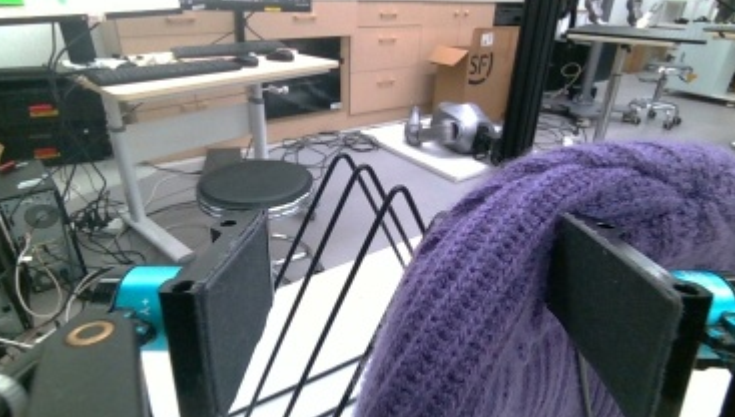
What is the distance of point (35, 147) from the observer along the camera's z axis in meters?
2.233

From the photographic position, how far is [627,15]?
9.761ft

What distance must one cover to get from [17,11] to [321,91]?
175.1cm

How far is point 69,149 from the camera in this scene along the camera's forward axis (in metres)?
2.307

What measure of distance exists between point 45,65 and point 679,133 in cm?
402.7

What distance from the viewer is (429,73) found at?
3180mm

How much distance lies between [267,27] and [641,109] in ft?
9.633

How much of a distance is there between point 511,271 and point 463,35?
3.421 metres

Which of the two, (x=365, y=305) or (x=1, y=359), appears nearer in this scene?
(x=365, y=305)

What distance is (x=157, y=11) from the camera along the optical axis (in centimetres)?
141.8

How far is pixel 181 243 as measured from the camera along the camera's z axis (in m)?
1.544

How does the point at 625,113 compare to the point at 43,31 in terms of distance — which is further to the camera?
the point at 625,113

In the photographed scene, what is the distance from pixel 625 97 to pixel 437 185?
104.16 inches

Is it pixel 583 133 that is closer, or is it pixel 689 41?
pixel 689 41

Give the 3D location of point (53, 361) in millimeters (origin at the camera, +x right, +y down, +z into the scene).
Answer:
(-42, 20, 56)

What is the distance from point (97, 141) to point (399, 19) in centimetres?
196.2

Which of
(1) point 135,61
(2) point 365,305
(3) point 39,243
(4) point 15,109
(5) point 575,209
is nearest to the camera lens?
(5) point 575,209

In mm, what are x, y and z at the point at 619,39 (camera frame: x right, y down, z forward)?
(1027, -689, 1765)

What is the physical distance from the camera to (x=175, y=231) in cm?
176.9

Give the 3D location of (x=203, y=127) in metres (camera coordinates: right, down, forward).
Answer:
(-0.675, -0.333, 1.786)

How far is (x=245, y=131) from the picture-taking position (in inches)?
77.52

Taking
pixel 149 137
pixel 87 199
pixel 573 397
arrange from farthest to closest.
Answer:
pixel 87 199 → pixel 149 137 → pixel 573 397

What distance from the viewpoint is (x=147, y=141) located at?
1.610 meters
